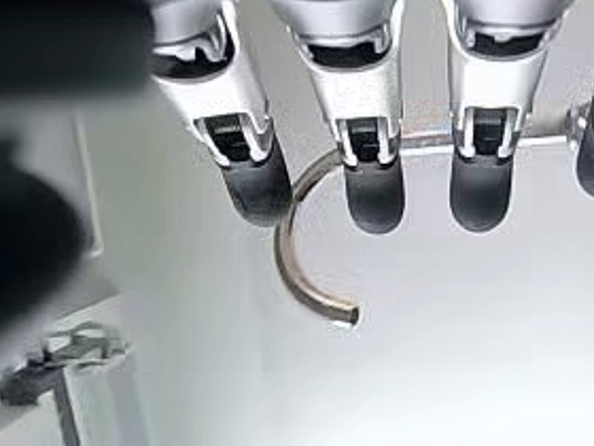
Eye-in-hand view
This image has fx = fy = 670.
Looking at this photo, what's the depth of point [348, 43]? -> Roughly 11.2 cm.
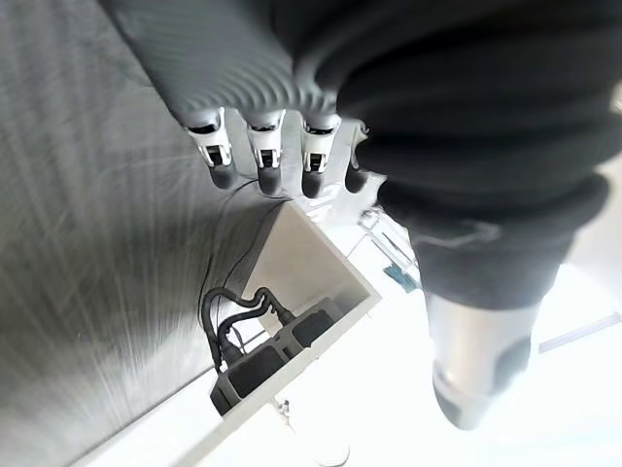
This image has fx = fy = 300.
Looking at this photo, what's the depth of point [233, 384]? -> Roughly 101.9 cm.
